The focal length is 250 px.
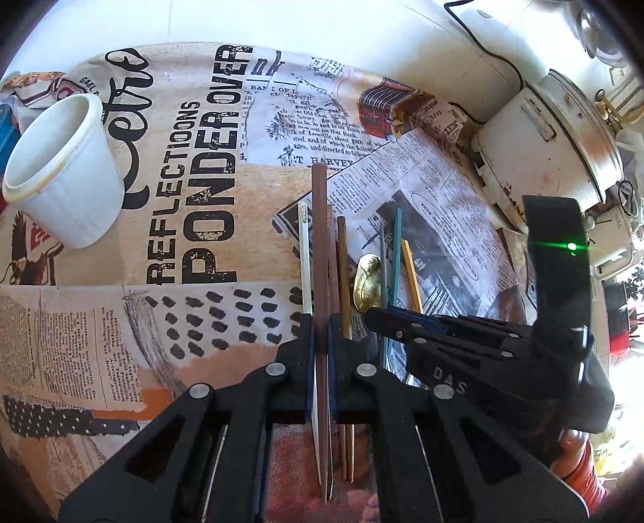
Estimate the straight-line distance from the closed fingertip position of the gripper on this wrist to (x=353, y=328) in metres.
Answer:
0.07

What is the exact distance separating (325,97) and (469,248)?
27.8 centimetres

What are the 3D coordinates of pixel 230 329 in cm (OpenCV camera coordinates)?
(-6.3, 4.9, 15.8)

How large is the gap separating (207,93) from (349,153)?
0.618ft

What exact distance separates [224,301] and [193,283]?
26mm

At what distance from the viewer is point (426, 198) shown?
0.28 meters

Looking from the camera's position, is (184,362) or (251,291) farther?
(251,291)

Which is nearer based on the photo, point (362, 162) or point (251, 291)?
point (251, 291)

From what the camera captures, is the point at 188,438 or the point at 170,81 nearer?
the point at 188,438

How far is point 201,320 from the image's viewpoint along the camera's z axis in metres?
0.15

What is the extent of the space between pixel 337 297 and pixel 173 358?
0.13 m

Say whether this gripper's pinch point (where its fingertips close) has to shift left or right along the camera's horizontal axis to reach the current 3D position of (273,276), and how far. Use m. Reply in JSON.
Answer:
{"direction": "left", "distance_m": 0.036}

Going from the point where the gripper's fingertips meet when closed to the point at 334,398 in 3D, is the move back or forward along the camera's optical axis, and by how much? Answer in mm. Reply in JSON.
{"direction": "back", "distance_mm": 62}

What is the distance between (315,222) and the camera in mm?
113

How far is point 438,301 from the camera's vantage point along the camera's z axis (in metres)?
0.23

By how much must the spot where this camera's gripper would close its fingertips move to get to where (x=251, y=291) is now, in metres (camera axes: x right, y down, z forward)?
(-0.051, -0.012, 0.041)

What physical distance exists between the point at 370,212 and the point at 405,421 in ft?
0.67

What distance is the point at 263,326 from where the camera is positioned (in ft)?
0.55

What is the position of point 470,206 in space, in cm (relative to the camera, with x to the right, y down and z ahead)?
(21.5, -7.7, 30.9)

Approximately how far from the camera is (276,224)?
0.20 meters

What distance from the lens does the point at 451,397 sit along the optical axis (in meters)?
0.06

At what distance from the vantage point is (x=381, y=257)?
8.50 inches

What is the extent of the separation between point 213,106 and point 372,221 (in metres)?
0.22

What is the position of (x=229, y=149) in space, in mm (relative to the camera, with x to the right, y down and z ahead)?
(-88, -105, 207)

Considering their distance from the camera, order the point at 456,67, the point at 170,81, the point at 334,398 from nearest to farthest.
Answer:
the point at 334,398, the point at 170,81, the point at 456,67

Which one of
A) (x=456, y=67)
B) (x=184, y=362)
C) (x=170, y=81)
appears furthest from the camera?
(x=456, y=67)

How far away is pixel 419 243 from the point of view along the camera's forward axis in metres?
0.24
